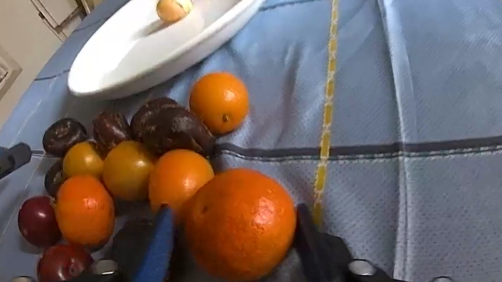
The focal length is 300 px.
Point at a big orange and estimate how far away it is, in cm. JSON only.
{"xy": [242, 217], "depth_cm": 10.0}
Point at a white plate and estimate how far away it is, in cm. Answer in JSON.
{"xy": [132, 52], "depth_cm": 32.5}
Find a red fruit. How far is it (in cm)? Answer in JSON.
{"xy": [60, 263], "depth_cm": 13.3}
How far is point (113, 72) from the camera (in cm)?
31.3
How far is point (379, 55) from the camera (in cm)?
16.6
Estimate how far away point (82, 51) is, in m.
0.333
